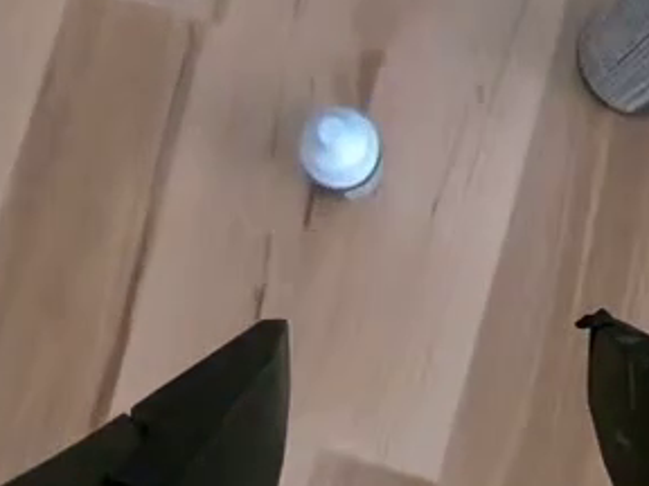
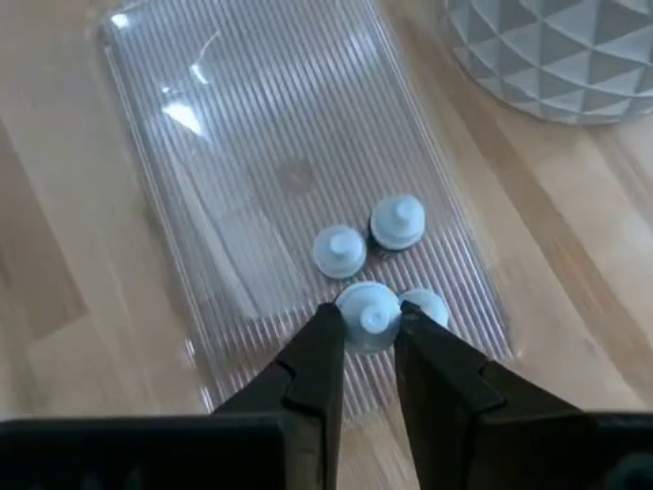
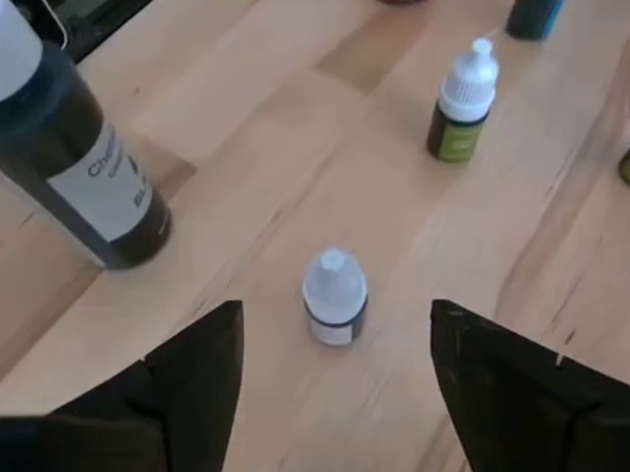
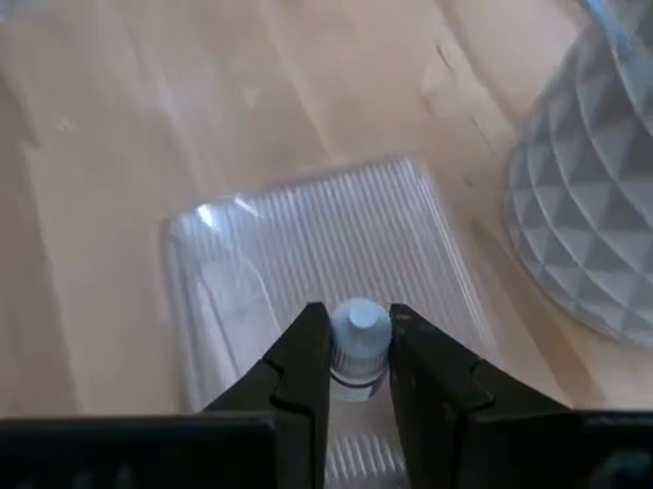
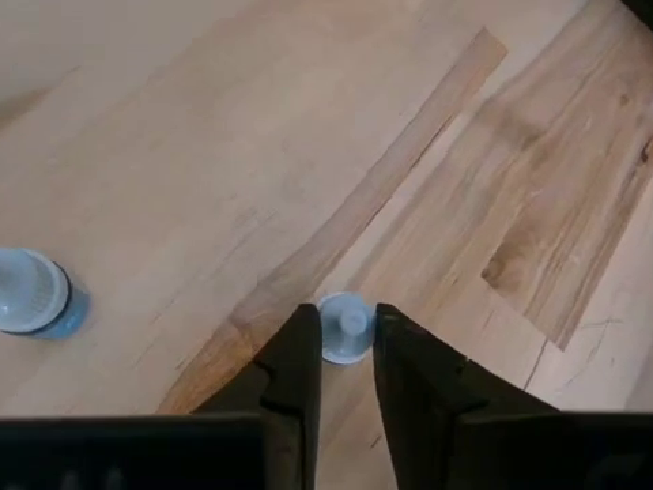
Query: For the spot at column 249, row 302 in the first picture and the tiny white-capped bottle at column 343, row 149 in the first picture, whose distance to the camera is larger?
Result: The spot at column 249, row 302 in the first picture is further away.
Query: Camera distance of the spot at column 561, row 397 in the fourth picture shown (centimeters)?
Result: It's 16.9 cm away.
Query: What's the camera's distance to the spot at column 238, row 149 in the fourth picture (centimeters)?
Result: Its depth is about 20.9 cm.
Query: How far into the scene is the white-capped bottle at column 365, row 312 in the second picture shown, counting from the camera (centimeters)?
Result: 10.4 cm from the camera.
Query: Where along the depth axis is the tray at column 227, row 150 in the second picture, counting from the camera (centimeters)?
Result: The depth is 18.9 cm.
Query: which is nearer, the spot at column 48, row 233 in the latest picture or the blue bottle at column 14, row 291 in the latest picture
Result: It looks like the blue bottle at column 14, row 291 in the latest picture is nearer.
